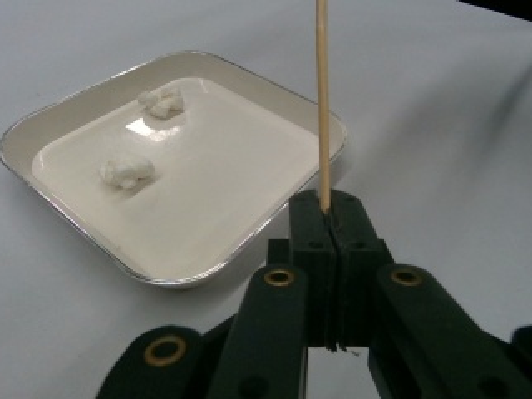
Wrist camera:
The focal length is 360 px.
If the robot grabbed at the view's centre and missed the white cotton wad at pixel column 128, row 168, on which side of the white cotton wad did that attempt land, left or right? Right
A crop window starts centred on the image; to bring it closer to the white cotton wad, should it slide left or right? Left
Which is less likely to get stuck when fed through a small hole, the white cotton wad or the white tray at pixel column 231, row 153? The white cotton wad
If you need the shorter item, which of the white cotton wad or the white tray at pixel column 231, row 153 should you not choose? The white tray
